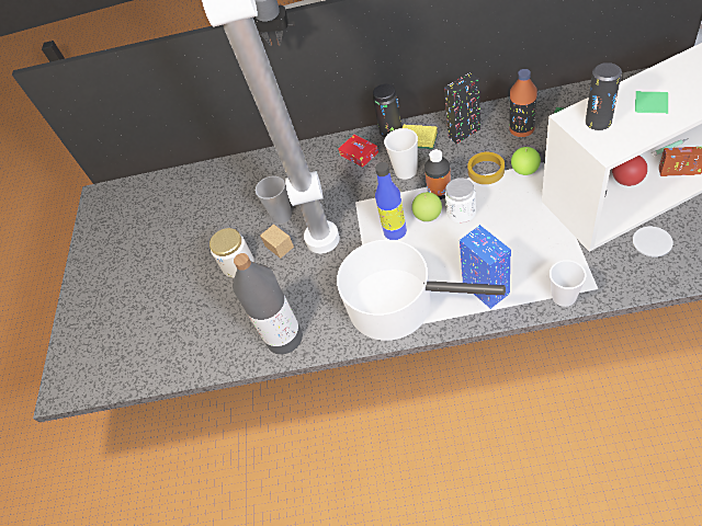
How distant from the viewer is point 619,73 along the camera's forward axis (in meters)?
1.187

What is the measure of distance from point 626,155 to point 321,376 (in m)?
1.292

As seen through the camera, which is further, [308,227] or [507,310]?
[308,227]

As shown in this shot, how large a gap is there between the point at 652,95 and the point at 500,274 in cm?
49.2

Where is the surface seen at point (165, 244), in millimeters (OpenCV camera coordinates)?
(-501, -49, 1712)

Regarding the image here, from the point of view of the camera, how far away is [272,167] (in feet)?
5.950

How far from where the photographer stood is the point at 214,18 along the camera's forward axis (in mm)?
987

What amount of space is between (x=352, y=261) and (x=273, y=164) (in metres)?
0.516

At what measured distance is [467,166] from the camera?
1644 mm

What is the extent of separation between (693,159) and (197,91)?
129.3cm

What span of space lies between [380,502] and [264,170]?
3.425 ft

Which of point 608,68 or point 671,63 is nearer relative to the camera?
point 608,68

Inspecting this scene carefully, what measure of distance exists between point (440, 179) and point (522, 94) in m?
0.308

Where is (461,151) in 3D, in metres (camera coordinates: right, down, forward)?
(0.300, -0.303, 1.713)

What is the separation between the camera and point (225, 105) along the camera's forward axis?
182.3 centimetres

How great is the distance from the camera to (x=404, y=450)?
197.3cm

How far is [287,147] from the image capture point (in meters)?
1.290

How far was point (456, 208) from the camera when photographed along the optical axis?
1522 millimetres

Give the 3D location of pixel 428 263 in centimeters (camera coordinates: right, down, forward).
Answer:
(18.6, 0.1, 151.5)

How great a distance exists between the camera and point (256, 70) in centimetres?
110.2

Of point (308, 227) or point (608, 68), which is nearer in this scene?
point (608, 68)
